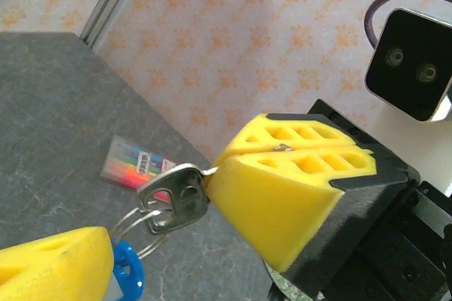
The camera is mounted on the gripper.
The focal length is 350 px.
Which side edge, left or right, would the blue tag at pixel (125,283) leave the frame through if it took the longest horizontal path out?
Right

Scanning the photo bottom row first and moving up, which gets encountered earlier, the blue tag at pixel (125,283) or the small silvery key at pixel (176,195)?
The blue tag

